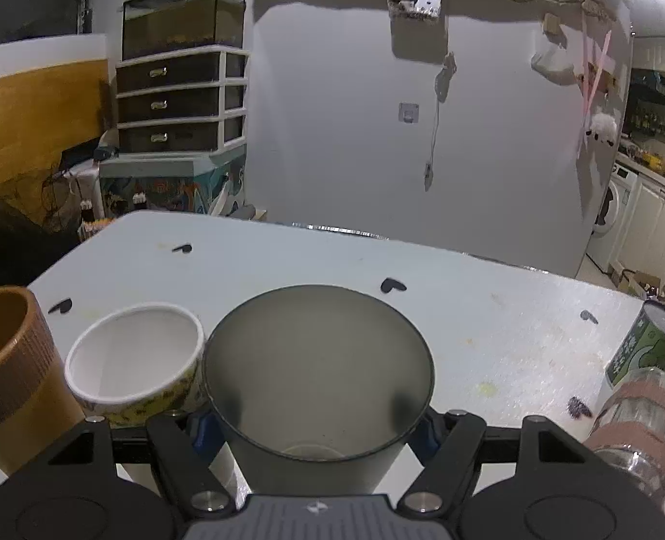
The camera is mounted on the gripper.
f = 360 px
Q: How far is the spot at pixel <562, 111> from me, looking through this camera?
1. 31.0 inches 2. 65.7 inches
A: 1
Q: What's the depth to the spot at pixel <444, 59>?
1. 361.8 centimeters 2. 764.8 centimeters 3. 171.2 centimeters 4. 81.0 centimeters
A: 4
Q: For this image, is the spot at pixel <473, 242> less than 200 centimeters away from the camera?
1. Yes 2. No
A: 1
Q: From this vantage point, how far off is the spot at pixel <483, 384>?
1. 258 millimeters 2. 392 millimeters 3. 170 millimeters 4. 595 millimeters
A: 1
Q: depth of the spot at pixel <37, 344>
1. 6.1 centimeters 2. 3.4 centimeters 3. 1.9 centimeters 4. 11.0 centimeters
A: 4
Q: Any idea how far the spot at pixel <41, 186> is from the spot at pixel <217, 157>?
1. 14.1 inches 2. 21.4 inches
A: 2
